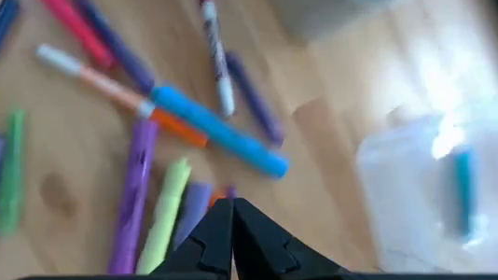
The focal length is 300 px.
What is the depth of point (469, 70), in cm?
31.0
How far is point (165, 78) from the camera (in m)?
0.235
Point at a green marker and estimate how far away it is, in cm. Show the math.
Location: (9, 199)
Opposite edges: (4, 233), (23, 110)
Size in the image = sqrt((23 - 4)^2 + (233 - 110)^2) = 124 px
Real size ≈ 8.4 cm
Distance = focal length * real size / size in the image = 300 * 8.4 / 124 = 20.3 cm
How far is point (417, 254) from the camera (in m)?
0.283
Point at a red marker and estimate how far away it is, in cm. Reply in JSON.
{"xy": [90, 41], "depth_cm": 21.6}
